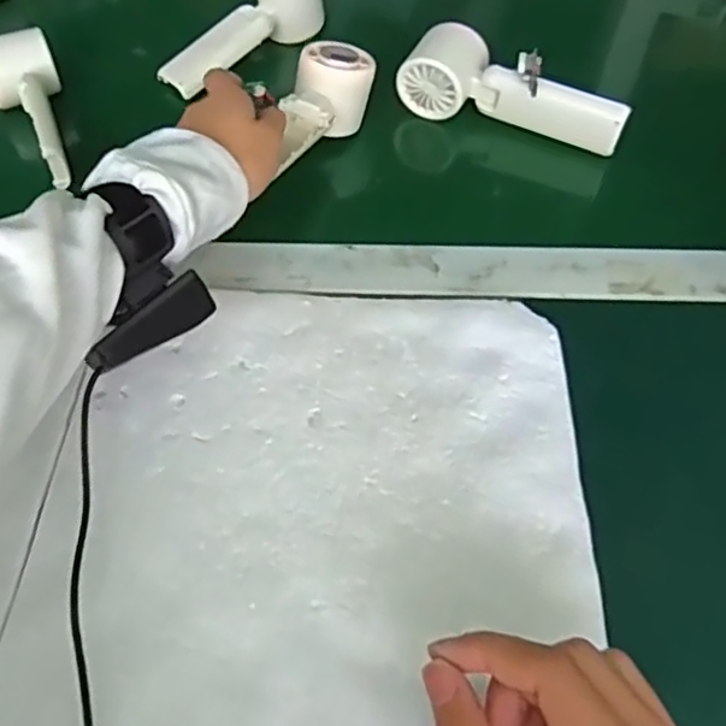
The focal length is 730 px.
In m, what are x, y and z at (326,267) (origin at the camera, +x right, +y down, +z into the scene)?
(-0.024, -0.064, 0.479)

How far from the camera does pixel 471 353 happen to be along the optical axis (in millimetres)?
432

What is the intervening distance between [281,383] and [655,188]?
65.3cm

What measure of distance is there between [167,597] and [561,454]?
20.9cm

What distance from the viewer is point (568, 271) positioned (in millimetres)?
473

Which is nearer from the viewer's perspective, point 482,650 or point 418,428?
point 482,650

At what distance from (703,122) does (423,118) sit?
0.45m

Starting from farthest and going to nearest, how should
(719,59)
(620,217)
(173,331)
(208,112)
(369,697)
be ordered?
(620,217), (719,59), (208,112), (173,331), (369,697)

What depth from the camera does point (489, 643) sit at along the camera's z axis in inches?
11.22

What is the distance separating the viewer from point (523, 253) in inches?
18.95

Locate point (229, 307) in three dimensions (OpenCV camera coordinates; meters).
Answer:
(-0.083, -0.035, 0.447)

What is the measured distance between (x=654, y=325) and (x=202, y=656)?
1.027 feet

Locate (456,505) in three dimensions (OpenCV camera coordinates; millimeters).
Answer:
(44, 68, 381)

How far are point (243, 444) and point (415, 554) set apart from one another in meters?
0.10

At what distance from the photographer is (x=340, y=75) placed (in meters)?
0.52

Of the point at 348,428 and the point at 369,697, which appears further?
the point at 348,428

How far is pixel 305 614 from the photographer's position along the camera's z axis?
1.162 ft

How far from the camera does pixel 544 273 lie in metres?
0.47

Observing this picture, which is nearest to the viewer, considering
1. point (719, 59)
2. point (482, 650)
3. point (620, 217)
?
point (482, 650)

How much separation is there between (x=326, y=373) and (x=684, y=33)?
67.9 centimetres

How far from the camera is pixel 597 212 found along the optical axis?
930mm

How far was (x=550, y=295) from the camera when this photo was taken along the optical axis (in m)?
0.47
